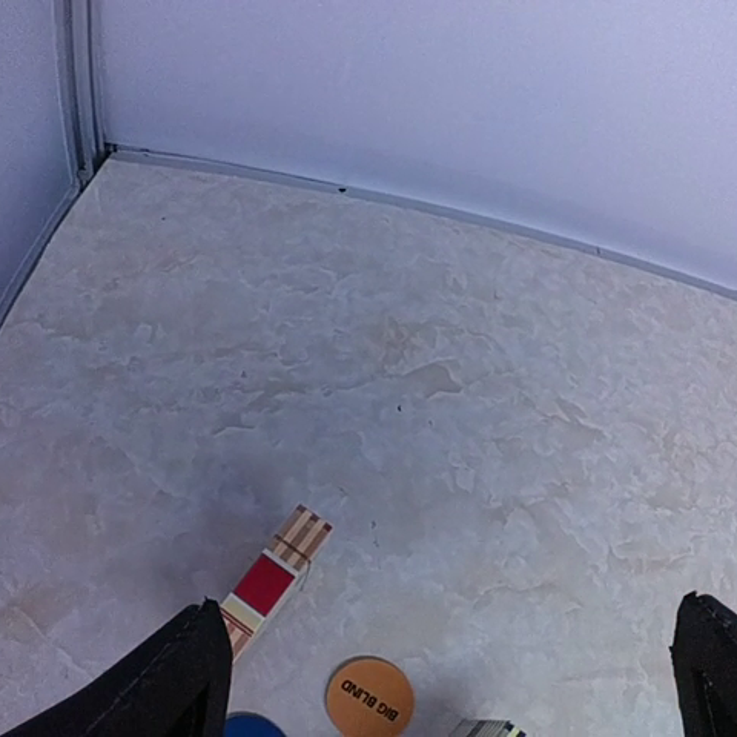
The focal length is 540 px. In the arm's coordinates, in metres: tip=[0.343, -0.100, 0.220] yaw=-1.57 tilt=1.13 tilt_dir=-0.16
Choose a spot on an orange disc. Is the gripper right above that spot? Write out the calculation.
Orange disc: pixel (370, 694)
Where the gripper would land: (327, 690)
Gap right in the picture ≈ 0.024 m
Gap up in the picture ≈ -0.002 m
Picture right, in the arm's axes = (cos(yaw), sin(yaw)) = (cos(-1.57), sin(-1.57)) = (0.001, -1.000)
Picture up, in the arm's axes = (-sin(yaw), cos(yaw)) = (1.000, 0.001)
Move = gap right × picture right + gap up × picture up = 0.024 × (0.001, -1.000) + (-0.002) × (1.000, 0.001) = (-0.002, -0.024) m
Target = tip + move = (0.343, -0.100) + (-0.002, -0.024) = (0.341, -0.124) m
Distance to move = √((-0.002)² + (-0.024)²) = 0.024 m
Lined up (within 0.02 m)? 0.024 ≥ 0.02, so no
